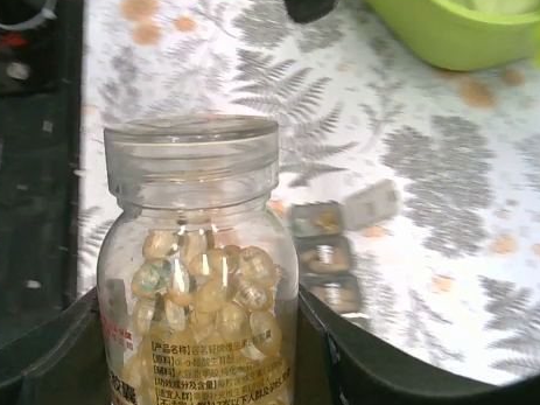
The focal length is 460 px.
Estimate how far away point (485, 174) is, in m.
0.365
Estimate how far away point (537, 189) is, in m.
0.357
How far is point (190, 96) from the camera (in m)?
0.415
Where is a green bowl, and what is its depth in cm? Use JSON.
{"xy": [453, 36], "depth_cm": 35.5}
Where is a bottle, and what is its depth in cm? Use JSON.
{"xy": [198, 270], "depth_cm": 9.7}
